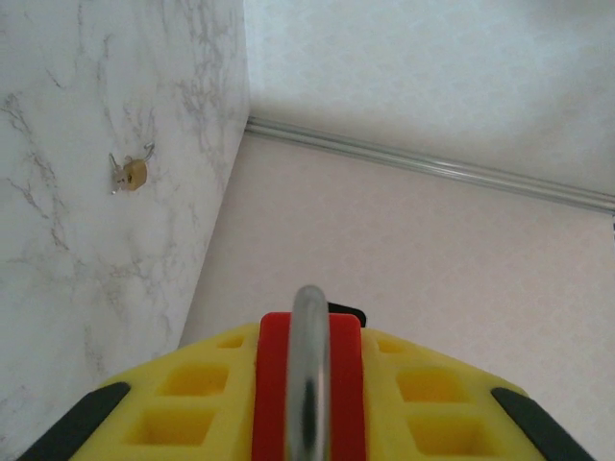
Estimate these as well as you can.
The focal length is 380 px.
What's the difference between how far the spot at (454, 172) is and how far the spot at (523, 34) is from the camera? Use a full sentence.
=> Relative to the camera, the spot at (454, 172) is deeper than the spot at (523, 34) by 0.338 meters.
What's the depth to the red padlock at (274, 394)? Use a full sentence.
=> Relative to the camera, the red padlock at (274, 394) sits at a depth of 0.069 meters.
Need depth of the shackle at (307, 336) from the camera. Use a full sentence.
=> The camera sees the shackle at (307, 336) at a depth of 0.065 meters.
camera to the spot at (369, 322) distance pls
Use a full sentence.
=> The spot at (369, 322) appears at a camera distance of 0.792 meters.
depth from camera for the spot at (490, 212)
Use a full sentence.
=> The spot at (490, 212) is at a depth of 0.906 meters.
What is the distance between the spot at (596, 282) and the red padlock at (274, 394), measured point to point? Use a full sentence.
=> The spot at (596, 282) and the red padlock at (274, 394) are 1.059 meters apart.
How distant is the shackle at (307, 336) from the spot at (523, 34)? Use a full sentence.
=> Measured point to point, the spot at (523, 34) and the shackle at (307, 336) are 0.681 meters apart.
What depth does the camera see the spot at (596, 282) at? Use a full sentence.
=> The distance from the camera to the spot at (596, 282) is 0.871 meters.
